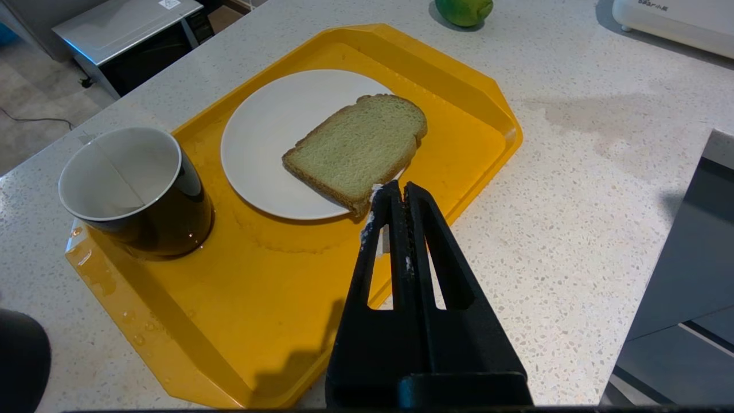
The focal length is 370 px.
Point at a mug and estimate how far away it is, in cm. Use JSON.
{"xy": [131, 188], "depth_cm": 35.0}
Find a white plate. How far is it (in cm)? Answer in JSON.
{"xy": [281, 112], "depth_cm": 42.3}
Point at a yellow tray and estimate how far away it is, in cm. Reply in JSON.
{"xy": [225, 313], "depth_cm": 32.1}
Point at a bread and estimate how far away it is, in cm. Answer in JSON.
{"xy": [352, 154], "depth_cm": 36.7}
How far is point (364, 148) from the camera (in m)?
0.37
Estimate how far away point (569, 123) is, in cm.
42.4
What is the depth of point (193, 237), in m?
0.34
